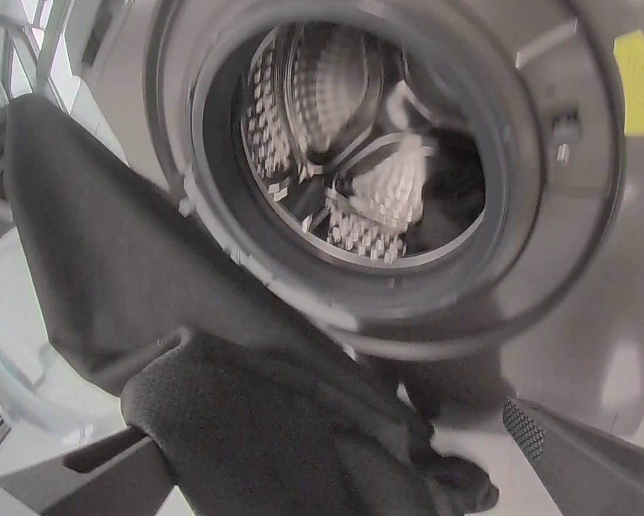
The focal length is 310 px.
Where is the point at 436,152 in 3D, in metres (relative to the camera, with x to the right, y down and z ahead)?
(0.188, -0.177, 0.469)

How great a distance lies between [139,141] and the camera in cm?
34.8

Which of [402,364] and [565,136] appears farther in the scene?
[402,364]

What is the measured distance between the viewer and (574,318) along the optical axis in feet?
0.69

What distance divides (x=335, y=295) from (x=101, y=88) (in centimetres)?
41.2

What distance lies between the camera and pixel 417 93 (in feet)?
1.34

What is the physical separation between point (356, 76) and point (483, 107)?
368mm

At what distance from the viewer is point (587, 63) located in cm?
11.0

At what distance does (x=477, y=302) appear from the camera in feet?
0.84

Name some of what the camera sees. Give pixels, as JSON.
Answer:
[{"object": "cloth", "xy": [284, 457]}]

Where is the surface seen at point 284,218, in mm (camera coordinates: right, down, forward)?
(-54, -55, 429)

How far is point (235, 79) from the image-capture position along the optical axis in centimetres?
27.9

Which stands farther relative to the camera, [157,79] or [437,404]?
[437,404]

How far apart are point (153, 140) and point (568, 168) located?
415 millimetres

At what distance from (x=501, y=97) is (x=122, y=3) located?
14.08 inches

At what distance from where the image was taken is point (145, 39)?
0.24 m

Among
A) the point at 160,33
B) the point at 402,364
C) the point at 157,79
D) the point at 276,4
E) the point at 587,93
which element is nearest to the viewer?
the point at 587,93

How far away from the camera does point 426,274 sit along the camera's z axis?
1.068 feet
